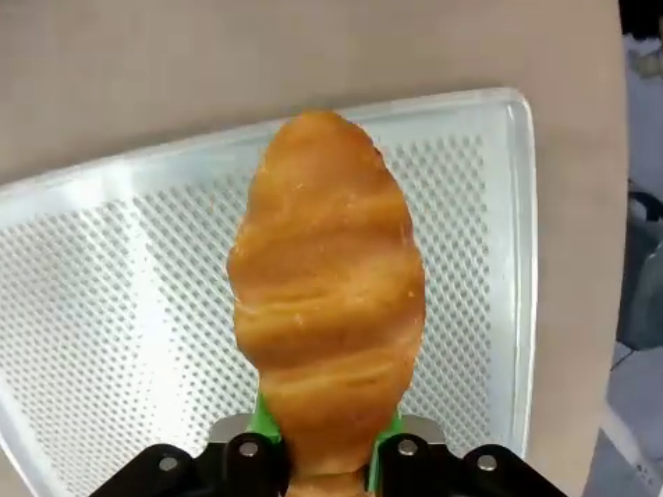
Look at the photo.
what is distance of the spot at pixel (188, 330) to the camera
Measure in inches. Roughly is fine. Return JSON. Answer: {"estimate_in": 12}
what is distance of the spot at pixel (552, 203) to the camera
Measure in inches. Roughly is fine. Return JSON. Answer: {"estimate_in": 12}
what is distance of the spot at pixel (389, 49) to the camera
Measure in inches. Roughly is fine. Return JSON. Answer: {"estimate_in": 10}
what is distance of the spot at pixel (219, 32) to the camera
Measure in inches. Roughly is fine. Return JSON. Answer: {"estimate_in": 10}
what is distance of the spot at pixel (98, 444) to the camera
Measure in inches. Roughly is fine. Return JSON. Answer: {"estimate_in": 13}
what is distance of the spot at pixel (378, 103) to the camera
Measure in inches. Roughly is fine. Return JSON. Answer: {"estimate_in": 11}
